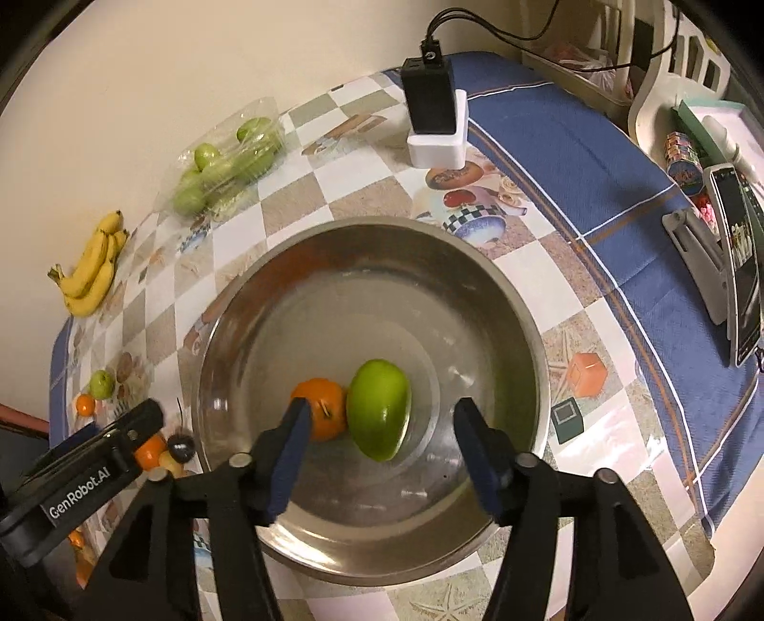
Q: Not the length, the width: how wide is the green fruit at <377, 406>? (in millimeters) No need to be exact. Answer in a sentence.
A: From the image, the width of the green fruit at <377, 406> is estimated at 35 millimeters.
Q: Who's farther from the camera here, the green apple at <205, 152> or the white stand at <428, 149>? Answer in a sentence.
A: Depth comparison of the green apple at <205, 152> and the white stand at <428, 149>: the farther is the green apple.
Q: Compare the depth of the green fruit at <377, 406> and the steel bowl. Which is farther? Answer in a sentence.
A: Comparing how far the green fruit at <377, 406> and the steel bowl are from the camera, the farther is the steel bowl.
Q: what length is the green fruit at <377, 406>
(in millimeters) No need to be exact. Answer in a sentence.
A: The longest visible dimension of the green fruit at <377, 406> is 57 millimeters.
